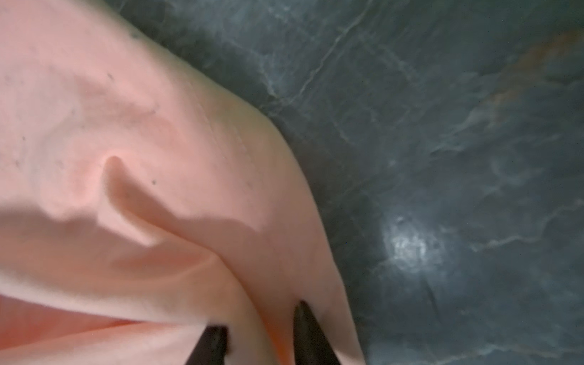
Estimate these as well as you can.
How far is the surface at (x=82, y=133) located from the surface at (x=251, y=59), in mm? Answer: 64 millimetres
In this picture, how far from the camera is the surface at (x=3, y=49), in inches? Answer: 2.9 inches
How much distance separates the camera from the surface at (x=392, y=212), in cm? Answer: 8.5 centimetres
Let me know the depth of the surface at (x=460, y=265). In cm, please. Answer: 8.7 centimetres
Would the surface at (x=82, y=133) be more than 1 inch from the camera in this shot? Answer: Yes
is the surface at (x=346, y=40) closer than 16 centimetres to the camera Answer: Yes
